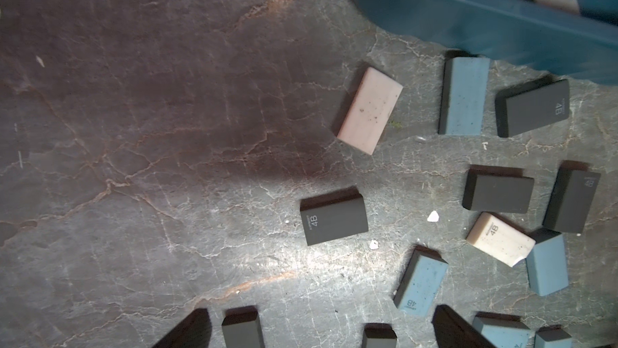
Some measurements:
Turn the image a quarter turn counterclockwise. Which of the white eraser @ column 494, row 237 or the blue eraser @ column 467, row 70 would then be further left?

the blue eraser

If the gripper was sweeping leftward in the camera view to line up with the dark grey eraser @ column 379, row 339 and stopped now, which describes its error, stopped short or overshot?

overshot

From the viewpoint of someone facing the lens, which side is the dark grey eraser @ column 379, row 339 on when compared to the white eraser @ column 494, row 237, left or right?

right

